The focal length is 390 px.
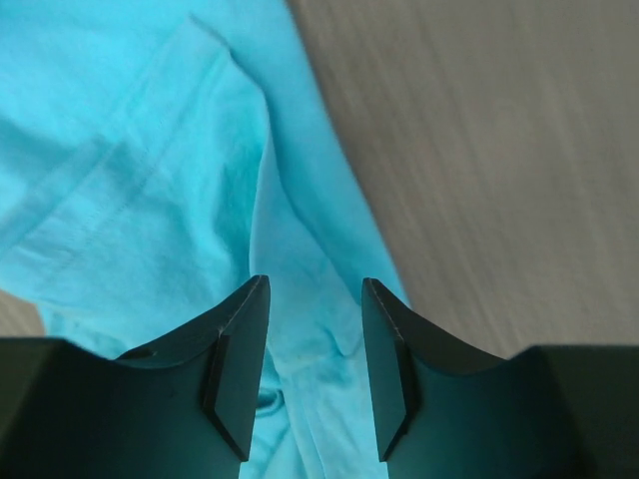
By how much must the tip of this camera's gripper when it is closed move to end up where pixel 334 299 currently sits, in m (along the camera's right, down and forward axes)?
(0.010, 0.012, 0.042)

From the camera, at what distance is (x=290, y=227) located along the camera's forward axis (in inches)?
7.55

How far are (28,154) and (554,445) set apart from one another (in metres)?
0.20

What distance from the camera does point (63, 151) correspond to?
0.17 metres

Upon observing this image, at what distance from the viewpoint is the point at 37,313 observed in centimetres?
19.7

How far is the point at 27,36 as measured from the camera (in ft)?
0.53

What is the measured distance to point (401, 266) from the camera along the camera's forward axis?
0.726ft

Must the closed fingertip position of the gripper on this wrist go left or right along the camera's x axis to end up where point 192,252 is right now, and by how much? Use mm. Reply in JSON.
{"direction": "left", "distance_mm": 58}

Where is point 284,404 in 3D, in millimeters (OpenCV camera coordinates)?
(-19, 83, 195)

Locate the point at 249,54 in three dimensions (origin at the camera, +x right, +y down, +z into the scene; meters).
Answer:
(-0.032, -0.083, 0.175)

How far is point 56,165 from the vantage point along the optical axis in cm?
16.7

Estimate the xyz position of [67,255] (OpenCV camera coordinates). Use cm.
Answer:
(-10.7, 0.7, 16.4)

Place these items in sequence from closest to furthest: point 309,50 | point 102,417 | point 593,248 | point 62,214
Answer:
1. point 102,417
2. point 62,214
3. point 309,50
4. point 593,248

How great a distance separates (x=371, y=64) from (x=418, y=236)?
0.09 metres

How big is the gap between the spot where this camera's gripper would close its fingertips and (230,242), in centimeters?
5.8

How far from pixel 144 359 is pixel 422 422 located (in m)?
0.05

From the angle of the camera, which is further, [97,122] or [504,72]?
[504,72]

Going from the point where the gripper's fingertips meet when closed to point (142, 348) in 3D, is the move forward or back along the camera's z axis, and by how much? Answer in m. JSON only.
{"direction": "back", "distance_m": 0.070}

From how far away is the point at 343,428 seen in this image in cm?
20.1

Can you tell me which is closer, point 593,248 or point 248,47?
point 248,47

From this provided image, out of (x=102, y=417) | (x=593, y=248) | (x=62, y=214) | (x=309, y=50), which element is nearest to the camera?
(x=102, y=417)

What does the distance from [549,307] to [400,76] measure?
0.550 feet

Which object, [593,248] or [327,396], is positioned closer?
[327,396]

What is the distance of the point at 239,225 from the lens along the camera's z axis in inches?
7.46

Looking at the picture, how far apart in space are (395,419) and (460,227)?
0.16 metres

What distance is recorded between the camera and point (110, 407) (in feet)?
0.15
